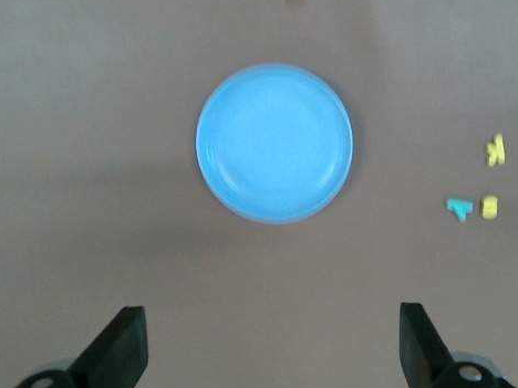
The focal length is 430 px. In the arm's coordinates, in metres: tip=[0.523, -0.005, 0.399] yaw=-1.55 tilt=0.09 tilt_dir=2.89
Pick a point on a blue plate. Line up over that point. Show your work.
Blue plate: pixel (276, 143)
Spot straight below the gripper: (301, 145)
Gap right in the image ≈ -0.033 m
Gap up in the image ≈ 0.003 m
Image right, in the arm's axes = (cos(yaw), sin(yaw)) = (cos(-1.55), sin(-1.55)) = (0.021, -1.000)
Image up, in the arm's axes = (-sin(yaw), cos(yaw)) = (1.000, 0.021)
Move = gap right · image right + gap up · image up = -0.033 · (0.021, -1.000) + 0.003 · (1.000, 0.021) = (0.002, 0.033) m
Goal = tip + move = (0.523, -0.005) + (0.002, 0.033) = (0.525, 0.028) m
Distance to move = √(0.002² + 0.033²) = 0.033 m
Lined up already (within 0.02 m)? 0.033 ≥ 0.02, so no
